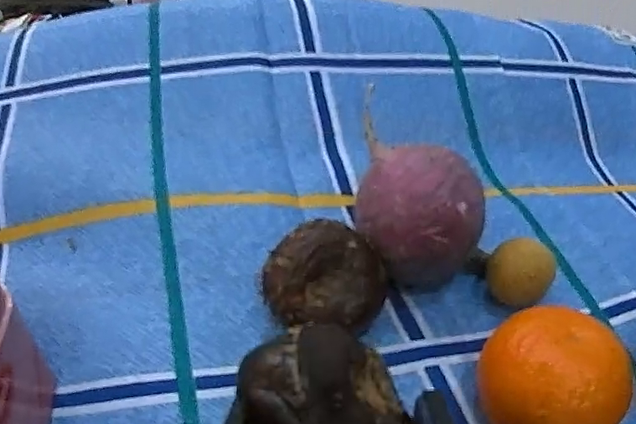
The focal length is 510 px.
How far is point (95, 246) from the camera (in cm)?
18.3
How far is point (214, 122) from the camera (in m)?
0.219
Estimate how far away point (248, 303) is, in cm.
17.4
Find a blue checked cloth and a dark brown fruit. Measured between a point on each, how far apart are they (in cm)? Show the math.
Blue checked cloth: pixel (7, 151), depth: about 19.0 cm
Dark brown fruit: pixel (323, 276), depth: about 15.8 cm
Gap in the image plane: about 15.5 cm
Depth gap = 19.0 - 15.8 = 3.2 cm
Straight-line distance = sqrt(gap in the image plane^2 + depth gap^2) = sqrt(15.5^2 + 3.2^2) = 15.8 cm
